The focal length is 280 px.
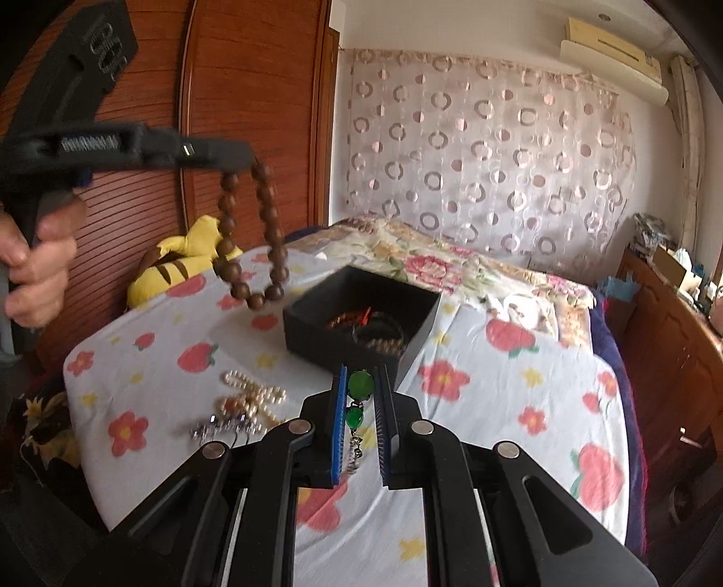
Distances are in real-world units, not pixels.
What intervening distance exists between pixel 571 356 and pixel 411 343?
263 mm

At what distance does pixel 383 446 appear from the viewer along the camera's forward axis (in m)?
0.07

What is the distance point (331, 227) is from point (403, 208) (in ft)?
3.11

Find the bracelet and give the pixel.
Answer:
(251, 235)

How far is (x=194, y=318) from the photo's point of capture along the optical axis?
0.34m

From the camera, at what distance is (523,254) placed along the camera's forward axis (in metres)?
1.80

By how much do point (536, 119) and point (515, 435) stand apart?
2038mm

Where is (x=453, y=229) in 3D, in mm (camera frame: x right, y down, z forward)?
(710, -578, 1999)

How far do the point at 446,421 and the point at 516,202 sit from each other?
1949 mm

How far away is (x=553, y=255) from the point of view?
165.5cm

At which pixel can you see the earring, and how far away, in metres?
(362,384), 0.113 metres

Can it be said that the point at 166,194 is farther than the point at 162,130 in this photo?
Yes

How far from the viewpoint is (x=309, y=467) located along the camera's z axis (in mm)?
68

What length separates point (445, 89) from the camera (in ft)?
4.87

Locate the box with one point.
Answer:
(425, 325)

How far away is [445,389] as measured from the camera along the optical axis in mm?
265

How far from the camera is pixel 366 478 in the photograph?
184mm

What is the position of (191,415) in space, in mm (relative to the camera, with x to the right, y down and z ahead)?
(-158, 104, 212)

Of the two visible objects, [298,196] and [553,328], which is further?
[298,196]

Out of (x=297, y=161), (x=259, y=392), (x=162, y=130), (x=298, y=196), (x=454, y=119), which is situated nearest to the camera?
(x=162, y=130)
